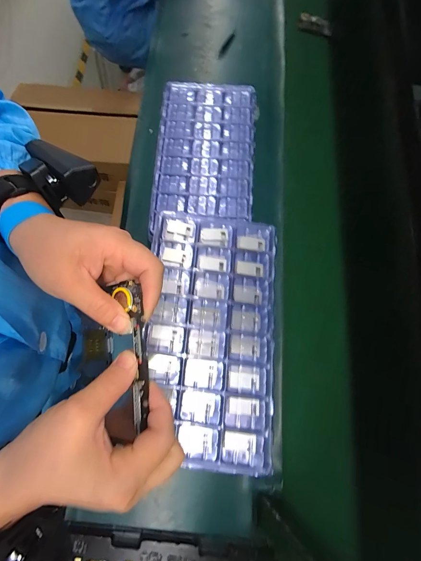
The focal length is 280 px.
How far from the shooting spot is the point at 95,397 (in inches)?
6.48

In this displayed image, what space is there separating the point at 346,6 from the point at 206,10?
27.27 inches

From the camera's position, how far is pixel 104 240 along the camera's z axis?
191 millimetres

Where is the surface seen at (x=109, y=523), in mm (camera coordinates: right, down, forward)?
(-171, 412, 423)

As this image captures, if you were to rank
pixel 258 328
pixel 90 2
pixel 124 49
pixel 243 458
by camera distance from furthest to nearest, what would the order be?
pixel 124 49
pixel 90 2
pixel 258 328
pixel 243 458

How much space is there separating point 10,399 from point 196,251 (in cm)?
34.5

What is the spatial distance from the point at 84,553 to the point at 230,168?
0.77 metres

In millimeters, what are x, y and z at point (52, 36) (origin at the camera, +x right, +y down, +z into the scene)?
(-930, -1383, 1624)

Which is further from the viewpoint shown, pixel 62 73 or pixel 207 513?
pixel 62 73

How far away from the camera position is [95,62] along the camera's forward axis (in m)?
1.70

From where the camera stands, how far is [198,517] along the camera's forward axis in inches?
18.01

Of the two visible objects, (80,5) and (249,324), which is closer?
(249,324)

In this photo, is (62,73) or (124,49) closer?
(124,49)

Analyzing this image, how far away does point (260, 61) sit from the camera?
32.75 inches

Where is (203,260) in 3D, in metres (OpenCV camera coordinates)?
(-0.019, -0.028, 0.486)

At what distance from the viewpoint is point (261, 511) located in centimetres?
43.3

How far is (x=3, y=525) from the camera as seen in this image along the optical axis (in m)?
0.15

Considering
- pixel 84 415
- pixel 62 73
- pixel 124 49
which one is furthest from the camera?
pixel 62 73

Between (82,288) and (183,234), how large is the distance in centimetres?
32.3

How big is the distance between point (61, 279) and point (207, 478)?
489mm

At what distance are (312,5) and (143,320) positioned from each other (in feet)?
4.87

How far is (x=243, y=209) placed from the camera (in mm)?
620

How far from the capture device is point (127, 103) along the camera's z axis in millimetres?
1158
